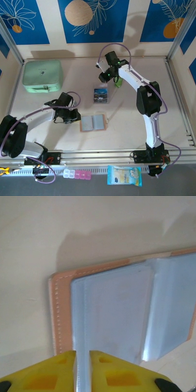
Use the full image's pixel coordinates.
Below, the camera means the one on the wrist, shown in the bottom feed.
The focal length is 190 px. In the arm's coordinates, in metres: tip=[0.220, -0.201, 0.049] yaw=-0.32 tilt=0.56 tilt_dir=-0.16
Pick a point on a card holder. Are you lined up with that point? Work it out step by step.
Card holder: pixel (128, 308)
Going straight down, the gripper lands at: (58, 333)
Offset right in the picture: about 0.051 m
Offset up in the picture: about 0.004 m
Picture right, in the arm's axes = (cos(yaw), sin(yaw)) = (cos(-0.32), sin(-0.32)) = (0.949, -0.315)
Picture up, in the arm's axes = (-sin(yaw), cos(yaw)) = (0.315, 0.949)
Move = offset right * picture right + offset up * picture up = 0.051 * (0.949, -0.315) + 0.004 * (0.315, 0.949) = (0.050, -0.012) m
New position = tip + move = (0.220, -0.201) + (0.050, -0.012) = (0.270, -0.213) m
Distance to move = sqrt(0.050^2 + (-0.012)^2) = 0.051 m
Lined up (within 0.02 m)? 0.051 >= 0.02, so no
